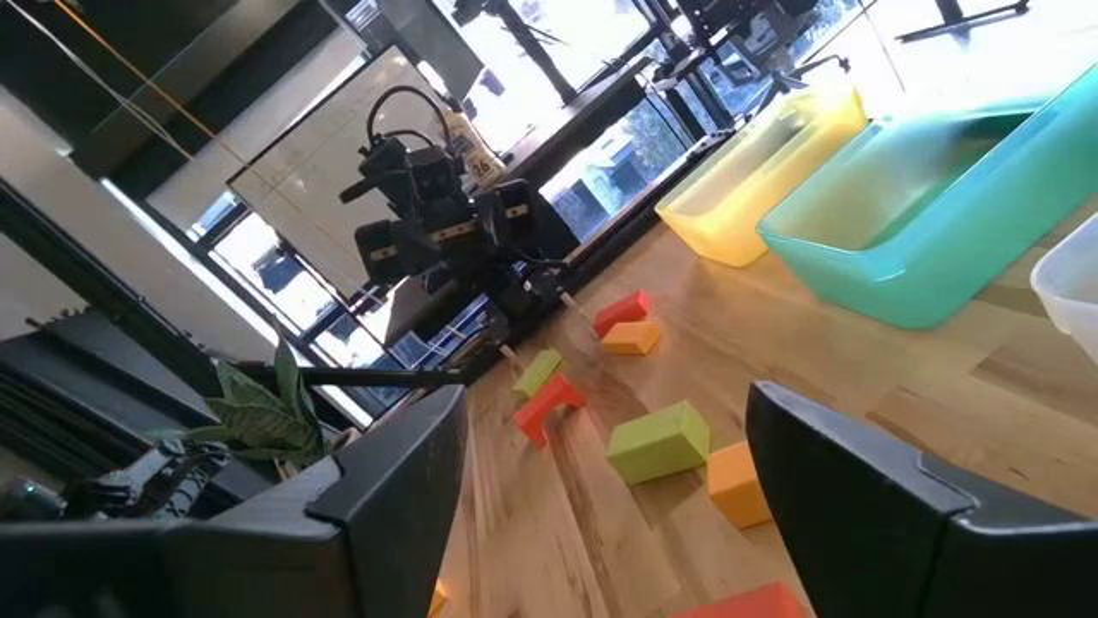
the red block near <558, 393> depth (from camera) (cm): 53
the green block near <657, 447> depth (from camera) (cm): 35
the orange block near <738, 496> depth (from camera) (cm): 28
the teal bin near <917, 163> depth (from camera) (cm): 41
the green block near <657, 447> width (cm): 4
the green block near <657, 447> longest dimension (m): 0.07
